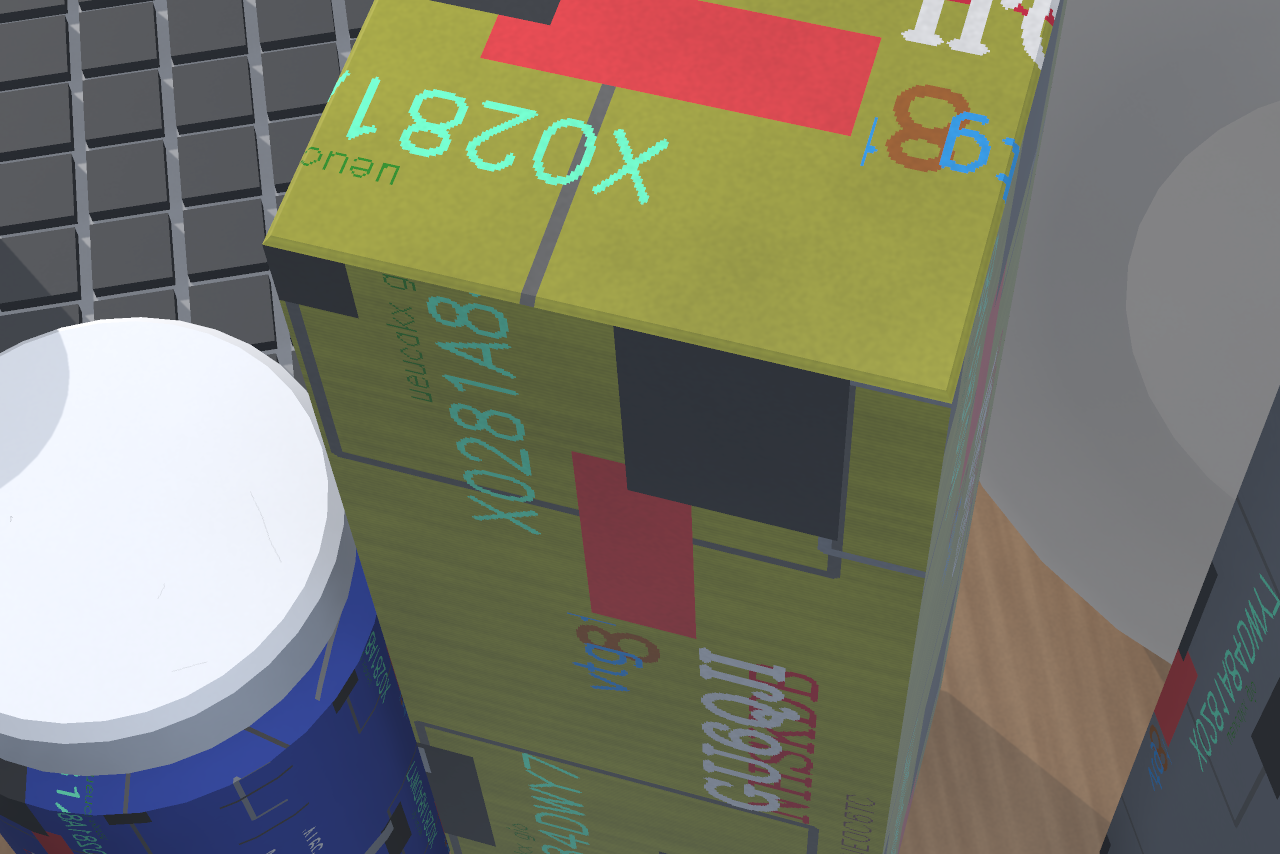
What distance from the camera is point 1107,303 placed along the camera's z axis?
46.2 cm

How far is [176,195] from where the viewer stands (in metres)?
0.474

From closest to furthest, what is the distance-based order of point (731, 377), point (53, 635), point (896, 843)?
point (731, 377)
point (53, 635)
point (896, 843)

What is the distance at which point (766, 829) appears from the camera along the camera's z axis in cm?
33.1

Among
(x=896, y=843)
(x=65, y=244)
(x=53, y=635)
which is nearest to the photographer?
(x=53, y=635)

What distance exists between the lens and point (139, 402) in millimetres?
321

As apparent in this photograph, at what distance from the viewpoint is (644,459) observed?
24.7cm

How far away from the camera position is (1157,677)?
0.426 metres

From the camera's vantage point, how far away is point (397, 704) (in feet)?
1.141

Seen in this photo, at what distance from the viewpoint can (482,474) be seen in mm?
261

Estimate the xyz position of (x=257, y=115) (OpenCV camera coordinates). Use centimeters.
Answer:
(-8.0, -6.5, 48.4)

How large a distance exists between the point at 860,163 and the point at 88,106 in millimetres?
288

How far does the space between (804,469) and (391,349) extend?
0.148 feet

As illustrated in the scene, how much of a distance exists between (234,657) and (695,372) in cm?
10.0

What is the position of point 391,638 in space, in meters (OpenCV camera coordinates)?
(-0.034, 0.029, 0.311)

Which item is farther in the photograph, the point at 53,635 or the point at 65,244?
the point at 65,244

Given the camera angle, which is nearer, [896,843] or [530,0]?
[530,0]

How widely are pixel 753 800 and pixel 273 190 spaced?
0.668 feet

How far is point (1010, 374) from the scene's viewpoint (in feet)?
1.452

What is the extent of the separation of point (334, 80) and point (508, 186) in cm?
26.0

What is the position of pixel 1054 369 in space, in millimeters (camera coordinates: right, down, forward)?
(81, -11, 448)

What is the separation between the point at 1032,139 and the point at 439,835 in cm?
18.9
